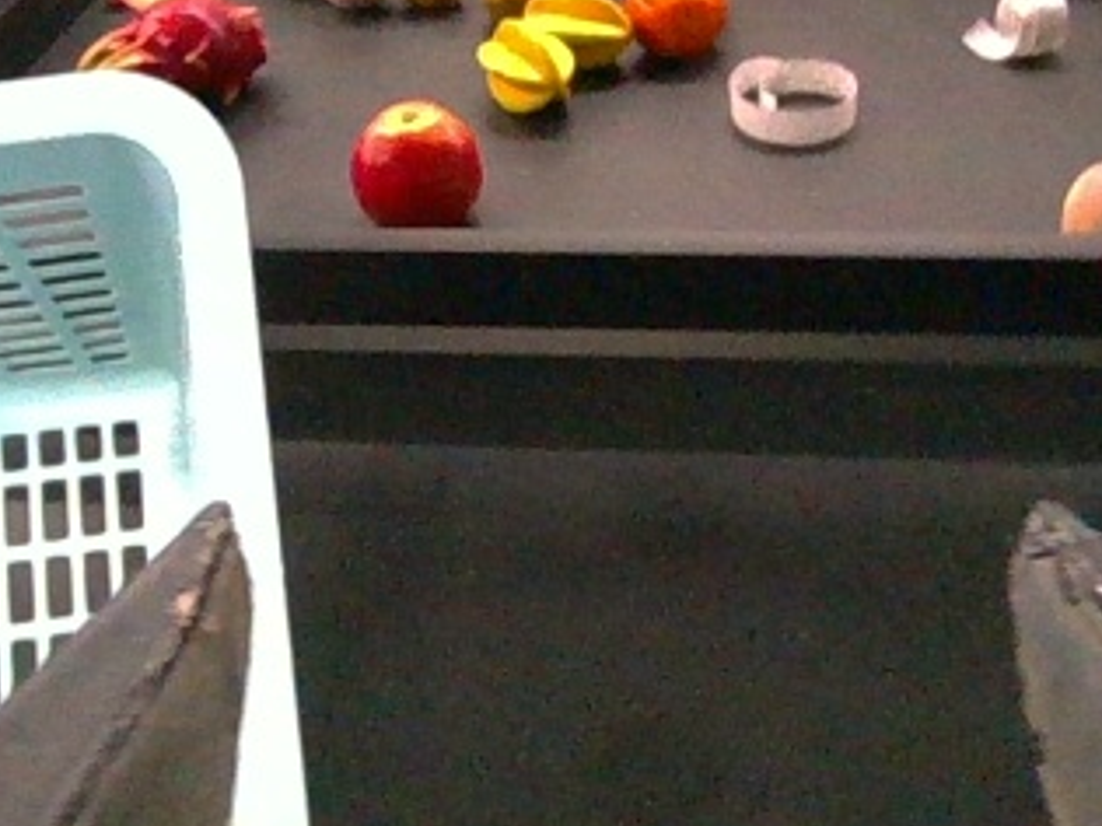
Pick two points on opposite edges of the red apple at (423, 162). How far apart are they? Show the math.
Physical size ≈ 9.2 cm
Edge pixels: (351, 162), (481, 162)
Apparent size = 481 - 351 = 130 px
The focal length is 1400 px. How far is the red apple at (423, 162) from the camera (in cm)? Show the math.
Distance from the camera = focal length * physical size / apparent size = 1400 * 9.2 / 130 = 99.1 cm
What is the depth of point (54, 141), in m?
0.359
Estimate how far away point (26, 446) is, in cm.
50.1
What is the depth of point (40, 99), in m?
0.363
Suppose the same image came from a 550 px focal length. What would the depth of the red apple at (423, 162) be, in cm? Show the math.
Distance from the camera = focal length * physical size / apparent size = 550 * 9.2 / 130 = 38.9 cm
